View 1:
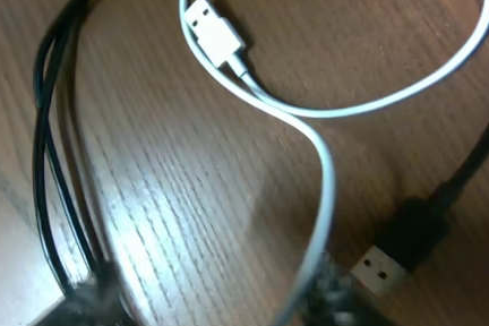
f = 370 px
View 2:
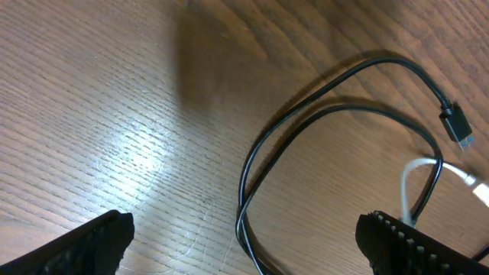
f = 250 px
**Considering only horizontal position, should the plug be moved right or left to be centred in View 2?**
left

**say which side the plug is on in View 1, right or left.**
right

